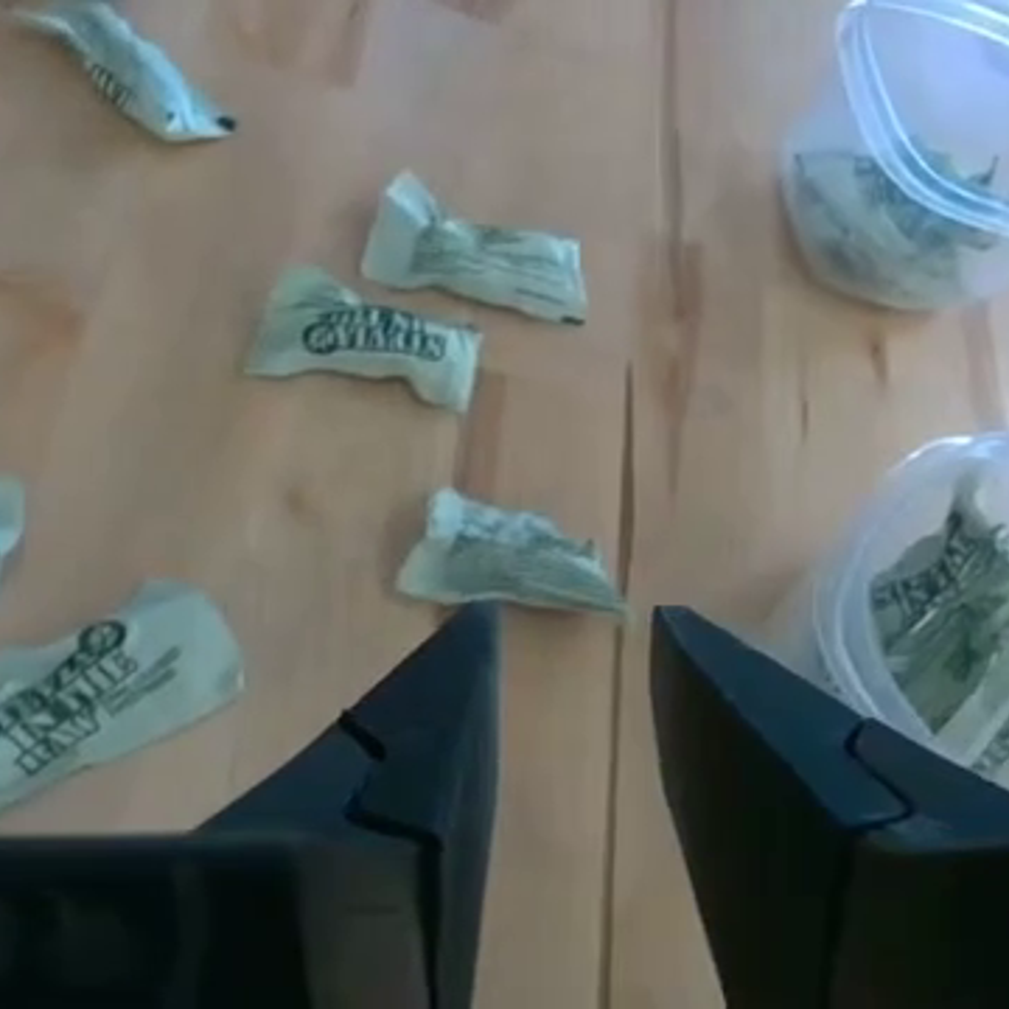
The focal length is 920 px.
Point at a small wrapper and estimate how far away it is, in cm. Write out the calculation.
Position in the image: (511, 556)
Endpoints: (418, 539), (620, 597)
Size in the image = sqrt((620 - 418)^2 + (597 - 539)^2) = 210 px
True size ≈ 4.6 cm
Depth = focal length * true size / size in the image = 920 * 4.6 / 210 = 20.2 cm
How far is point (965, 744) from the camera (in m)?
0.194
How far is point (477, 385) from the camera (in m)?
0.230
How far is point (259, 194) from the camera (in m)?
0.232
